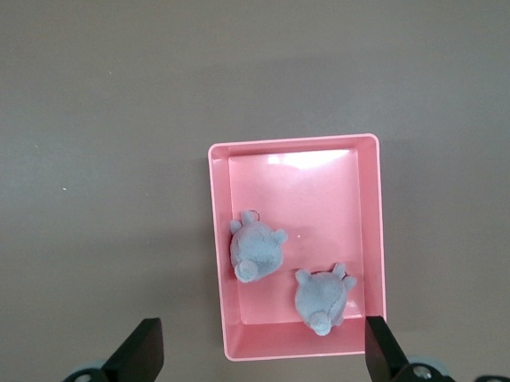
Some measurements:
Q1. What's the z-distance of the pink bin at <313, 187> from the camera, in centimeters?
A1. 58.6 centimeters

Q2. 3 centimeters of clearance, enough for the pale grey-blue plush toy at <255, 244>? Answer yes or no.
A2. no

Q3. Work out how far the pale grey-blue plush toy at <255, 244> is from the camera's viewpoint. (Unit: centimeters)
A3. 52.3 centimeters

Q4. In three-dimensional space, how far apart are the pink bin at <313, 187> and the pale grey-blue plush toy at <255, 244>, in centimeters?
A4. 14.2 centimeters

